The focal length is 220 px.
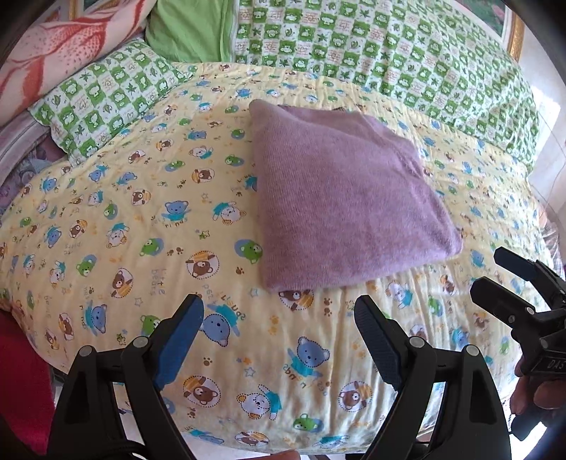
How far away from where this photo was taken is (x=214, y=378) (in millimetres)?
146

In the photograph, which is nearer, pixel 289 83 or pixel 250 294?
pixel 250 294

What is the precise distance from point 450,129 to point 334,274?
2.319ft

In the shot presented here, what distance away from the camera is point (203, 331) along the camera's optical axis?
164 mm

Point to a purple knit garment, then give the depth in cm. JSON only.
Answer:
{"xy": [339, 198], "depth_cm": 20.3}

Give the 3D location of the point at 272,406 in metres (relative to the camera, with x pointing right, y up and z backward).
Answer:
(-0.006, -0.141, -0.140)

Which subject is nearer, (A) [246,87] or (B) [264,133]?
(B) [264,133]

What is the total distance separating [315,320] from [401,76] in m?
0.650

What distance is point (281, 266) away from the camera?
18.1 cm

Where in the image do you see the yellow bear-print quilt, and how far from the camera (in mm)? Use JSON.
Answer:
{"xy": [141, 219], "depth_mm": 215}

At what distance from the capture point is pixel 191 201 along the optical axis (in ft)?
0.784

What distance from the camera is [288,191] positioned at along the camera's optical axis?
20.2 centimetres

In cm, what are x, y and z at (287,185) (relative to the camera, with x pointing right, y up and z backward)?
(0.7, 4.9, -20.5)

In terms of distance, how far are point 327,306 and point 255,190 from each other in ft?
0.511

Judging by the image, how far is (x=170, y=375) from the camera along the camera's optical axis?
2.49 inches

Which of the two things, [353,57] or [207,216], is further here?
[353,57]

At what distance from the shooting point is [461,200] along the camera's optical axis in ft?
1.077

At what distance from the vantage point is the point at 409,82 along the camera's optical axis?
41.8 centimetres
